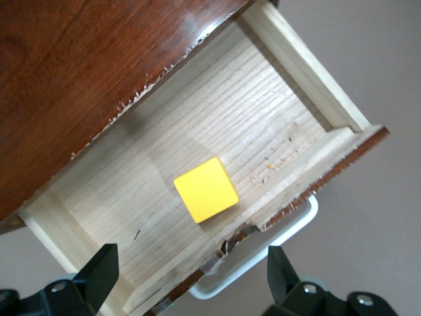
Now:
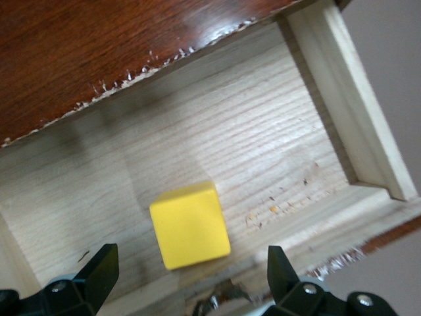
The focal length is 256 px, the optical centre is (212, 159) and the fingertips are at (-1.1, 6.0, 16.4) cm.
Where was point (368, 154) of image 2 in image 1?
[328, 104]
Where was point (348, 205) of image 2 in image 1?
[323, 146]
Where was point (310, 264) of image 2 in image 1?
[296, 193]
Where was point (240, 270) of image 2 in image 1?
[251, 215]
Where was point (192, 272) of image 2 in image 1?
[218, 226]
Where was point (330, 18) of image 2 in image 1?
[268, 12]
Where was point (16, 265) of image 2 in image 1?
[93, 250]
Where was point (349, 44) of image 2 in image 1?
[287, 26]
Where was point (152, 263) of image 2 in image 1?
[188, 229]
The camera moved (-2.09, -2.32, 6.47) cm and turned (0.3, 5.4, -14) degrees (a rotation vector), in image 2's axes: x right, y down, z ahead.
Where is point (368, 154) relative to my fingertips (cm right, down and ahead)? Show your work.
In image 1: (328, 104)
Lens distortion: small
Without the rotation = (328, 104) rotated by (-0.3, -5.4, 14) degrees = (309, 133)
Shift in x = 309 - 368 = -59 px
Pixels from centre = 309 - 212 = 97 px
Depth = (focal length * move right - pixels from centre * move ahead) / shift = (256 * (-2.09) - 97 * 6.47) / (-59) = (-535.04 - 627.59) / (-59) = -1162.63 / (-59) = 19.7 cm
Right of the camera ~ 12.2 cm
Down from the camera ~ -0.4 cm
Offset = (right, down, depth) - fingertips = (12.2, -0.4, 19.7) - (-1.1, 6.0, 16.4) = (13.3, -6.4, 3.3) cm
Would closing now pinch that exact spot? no
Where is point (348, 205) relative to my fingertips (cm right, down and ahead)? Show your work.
In image 1: (323, 146)
Lens distortion: small
Without the rotation = (323, 146) rotated by (-0.3, -5.4, 14) degrees = (295, 171)
Shift in x = 295 - 348 = -53 px
Pixels from centre = 295 - 212 = 83 px
Depth = (focal length * move right - pixels from centre * move ahead) / shift = (256 * (-2.09) - 83 * 6.47) / (-53) = (-535.04 - 537.01) / (-53) = -1072.05 / (-53) = 20.2 cm
Right of the camera ~ 10.9 cm
Down from the camera ~ 3.7 cm
Offset = (right, down, depth) - fingertips = (10.9, 3.7, 20.2) - (-1.1, 6.0, 16.4) = (12.0, -2.3, 3.8) cm
Would closing now pinch that exact spot? no
